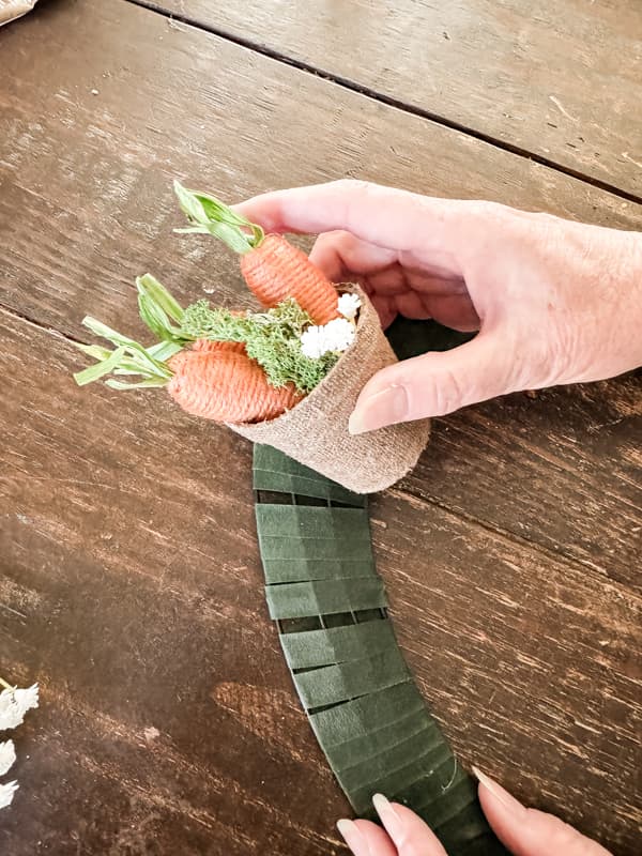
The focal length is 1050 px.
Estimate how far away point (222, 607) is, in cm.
48.8
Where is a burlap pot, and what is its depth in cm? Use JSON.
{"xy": [334, 412], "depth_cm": 41.8}
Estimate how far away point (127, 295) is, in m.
0.52
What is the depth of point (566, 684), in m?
0.48
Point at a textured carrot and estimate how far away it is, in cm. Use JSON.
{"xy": [262, 257], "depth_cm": 40.3}
